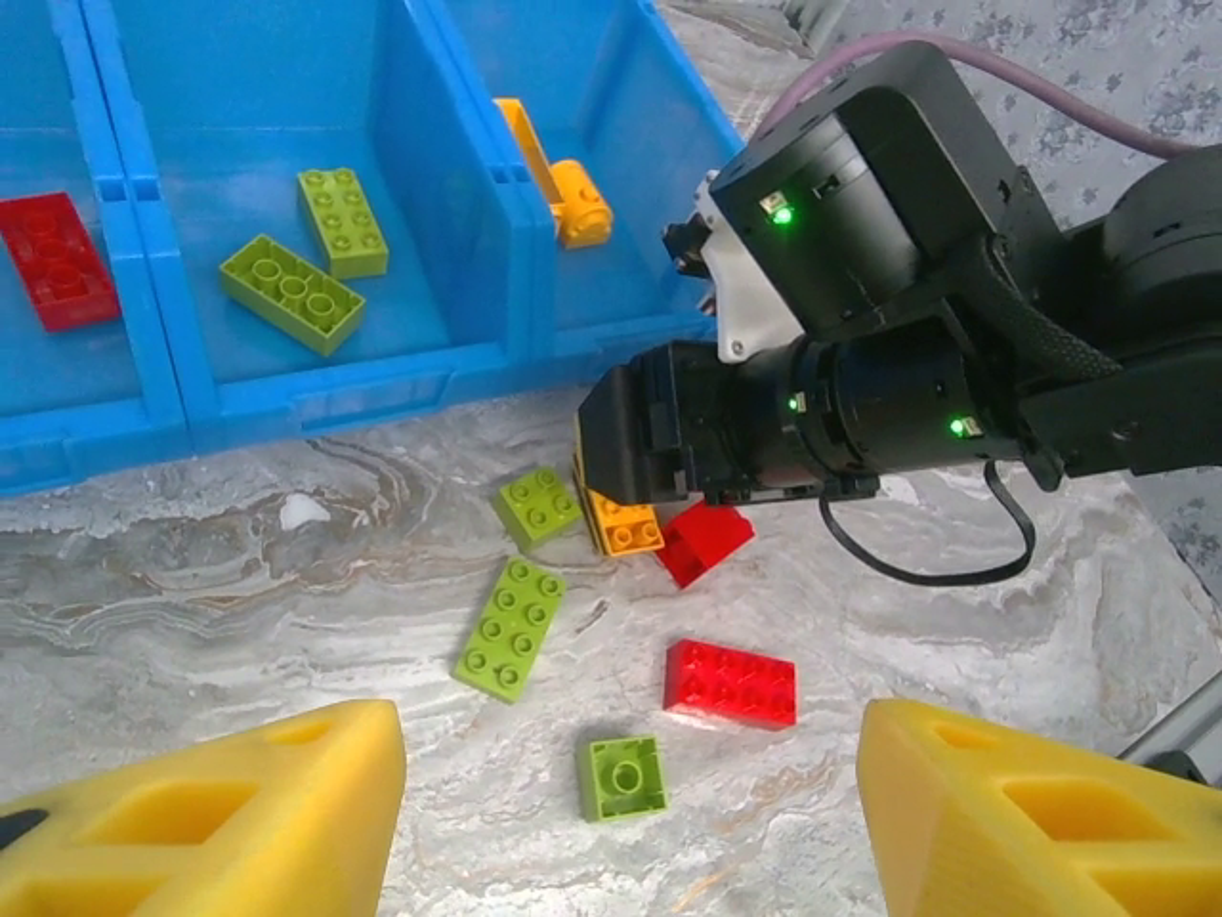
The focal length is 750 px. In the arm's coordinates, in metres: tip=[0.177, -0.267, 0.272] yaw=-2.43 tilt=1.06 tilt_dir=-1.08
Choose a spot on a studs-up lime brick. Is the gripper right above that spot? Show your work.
Studs-up lime brick: at (333, 199)
Where the gripper would land: (393, 873)
Error right in the picture ~ -0.090 m
Error up in the picture ~ 0.326 m
Picture right, in the arm's axes = (cos(yaw), sin(yaw)) = (cos(-2.43), sin(-2.43)) = (-0.757, -0.653)
Picture up, in the arm's axes = (-sin(yaw), cos(yaw)) = (0.653, -0.757)
Move = error right * picture right + error up * picture up = -0.090 * (-0.757, -0.653) + 0.326 * (0.653, -0.757) = (0.281, -0.188) m
Goal = tip + move = (0.177, -0.267) + (0.281, -0.188) = (0.458, -0.455) m
Distance to move = sqrt(0.281**2 + (-0.188)**2) = 0.338 m
Lined up (within 0.02 m)? 0.338 >= 0.02, so no
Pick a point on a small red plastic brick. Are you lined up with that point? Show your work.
Small red plastic brick: at (728, 682)
Where the gripper would land: (393, 873)
Error right in the picture ~ 0.143 m
Error up in the picture ~ 0.086 m
Picture right, in the arm's axes = (cos(yaw), sin(yaw)) = (cos(-2.43), sin(-2.43)) = (-0.757, -0.653)
Picture up, in the arm's axes = (-sin(yaw), cos(yaw)) = (0.653, -0.757)
Move = error right * picture right + error up * picture up = 0.143 * (-0.757, -0.653) + 0.086 * (0.653, -0.757) = (-0.052, -0.158) m
Goal = tip + move = (0.177, -0.267) + (-0.052, -0.158) = (0.125, -0.425) m
Distance to move = sqrt((-0.052)**2 + (-0.158)**2) = 0.166 m
Lined up (within 0.02 m)? 0.166 >= 0.02, so no
